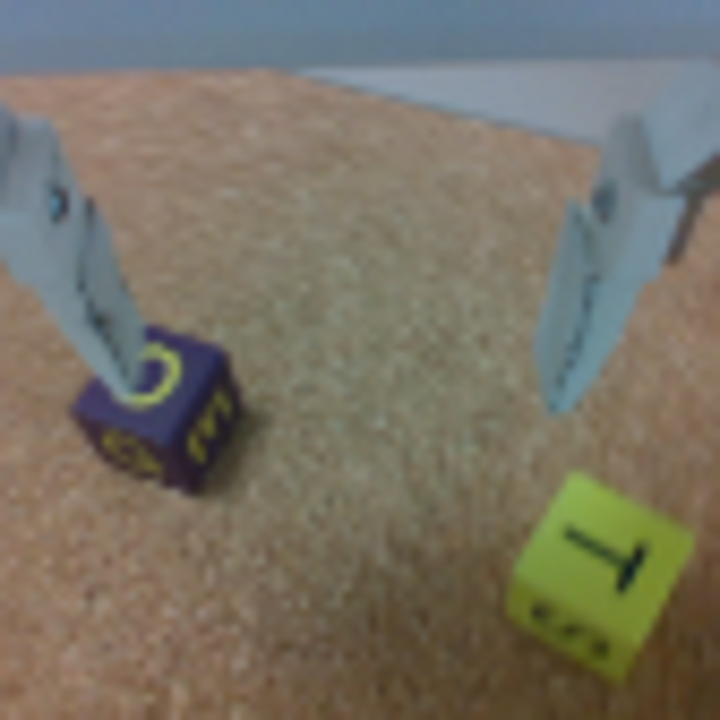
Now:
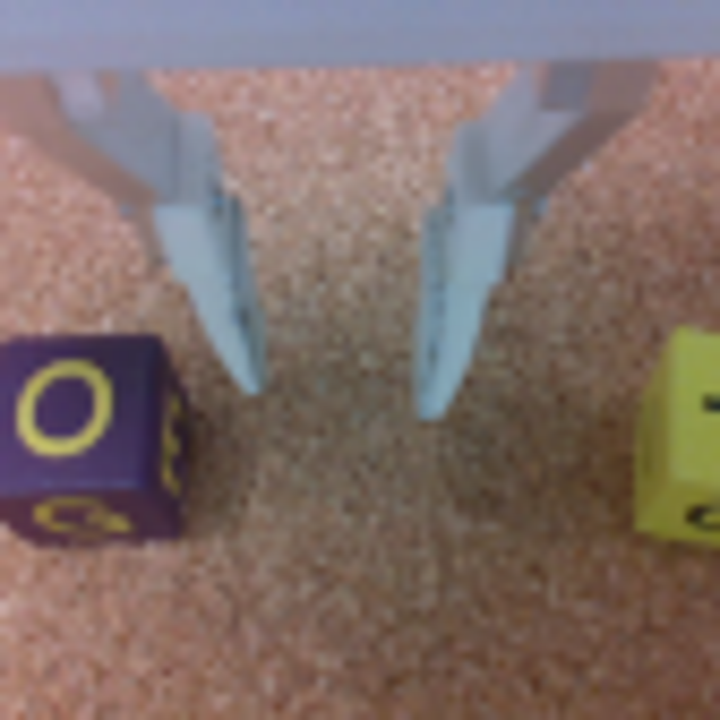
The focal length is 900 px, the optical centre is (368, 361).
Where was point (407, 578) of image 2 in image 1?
[329, 582]
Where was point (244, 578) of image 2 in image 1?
[222, 537]
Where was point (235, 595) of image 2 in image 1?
[211, 546]
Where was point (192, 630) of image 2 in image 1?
[174, 558]
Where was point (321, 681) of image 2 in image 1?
[235, 626]
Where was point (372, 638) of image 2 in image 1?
[286, 613]
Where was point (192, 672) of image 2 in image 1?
[161, 587]
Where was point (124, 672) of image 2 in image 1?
[120, 568]
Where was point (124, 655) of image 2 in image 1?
[125, 557]
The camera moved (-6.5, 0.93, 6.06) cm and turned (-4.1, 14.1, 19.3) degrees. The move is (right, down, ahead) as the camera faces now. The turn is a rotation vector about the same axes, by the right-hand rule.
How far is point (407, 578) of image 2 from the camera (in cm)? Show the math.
Match in image 1: (329, 582)
Lens distortion: small
Corrected for the turn = (329, 582) rotated by (4.1, -14.1, -19.3) degrees = (174, 559)
Parallax in x = 174 − 407 = -233 px
Pixels from centre = 174 − 368 = -194 px
Depth = (focal length × move right − pixels from centre × move ahead) ÷ parallax = (900 × (-6.5) − (-194) × 6.06) ÷ (-233) = (-5850 − (-1175.64)) ÷ (-233) = -4674.36 ÷ (-233) = 20.1 cm
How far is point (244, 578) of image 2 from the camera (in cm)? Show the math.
Match in image 1: (222, 537)
Lens distortion: small
Corrected for the turn = (222, 537) rotated by (4.1, -14.1, -19.3) degrees = (50, 559)
Parallax in x = 50 − 244 = -194 px
Pixels from centre = 50 − 368 = -318 px
Depth = (focal length × move right − pixels from centre × move ahead) ÷ parallax = (900 × (-6.5) − (-318) × 6.06) ÷ (-194) = (-5850 − (-1927.08)) ÷ (-194) = -3922.92 ÷ (-194) = 20.2 cm
